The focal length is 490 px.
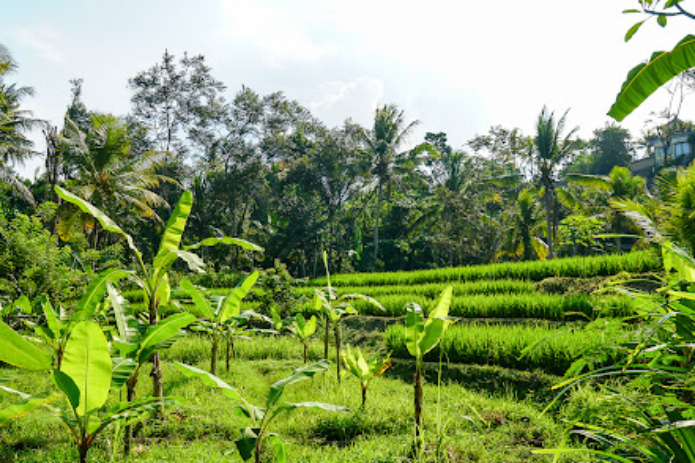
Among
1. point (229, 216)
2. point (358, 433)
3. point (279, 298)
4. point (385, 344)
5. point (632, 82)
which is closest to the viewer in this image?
point (632, 82)

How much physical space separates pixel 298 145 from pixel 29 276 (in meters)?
19.5

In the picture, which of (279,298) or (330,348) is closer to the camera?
(330,348)

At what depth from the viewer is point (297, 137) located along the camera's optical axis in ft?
86.2

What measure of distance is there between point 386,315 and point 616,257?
5276 millimetres

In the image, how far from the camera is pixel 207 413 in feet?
15.2

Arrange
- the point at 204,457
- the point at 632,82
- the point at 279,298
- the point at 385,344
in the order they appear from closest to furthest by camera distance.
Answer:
the point at 632,82 < the point at 204,457 < the point at 385,344 < the point at 279,298

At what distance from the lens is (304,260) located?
2599 cm

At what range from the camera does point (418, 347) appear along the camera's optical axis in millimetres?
3711

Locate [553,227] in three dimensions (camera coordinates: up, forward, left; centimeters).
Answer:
(20, 2599, -1082)

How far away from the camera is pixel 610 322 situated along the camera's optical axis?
1844 mm

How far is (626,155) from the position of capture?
115ft

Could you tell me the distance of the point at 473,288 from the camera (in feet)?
38.2

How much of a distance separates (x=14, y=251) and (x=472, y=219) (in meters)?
19.9

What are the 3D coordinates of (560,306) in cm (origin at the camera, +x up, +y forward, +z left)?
(-123, 811, -349)

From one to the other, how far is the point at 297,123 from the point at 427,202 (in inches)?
336

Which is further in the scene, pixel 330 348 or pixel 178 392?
pixel 330 348

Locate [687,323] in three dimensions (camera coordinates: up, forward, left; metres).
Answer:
(-0.31, 1.66, -1.14)

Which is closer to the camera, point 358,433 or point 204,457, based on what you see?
point 204,457

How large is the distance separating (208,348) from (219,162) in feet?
58.3

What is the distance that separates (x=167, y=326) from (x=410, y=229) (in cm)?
2530

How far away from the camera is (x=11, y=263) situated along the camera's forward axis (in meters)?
7.91

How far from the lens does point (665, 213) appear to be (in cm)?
996
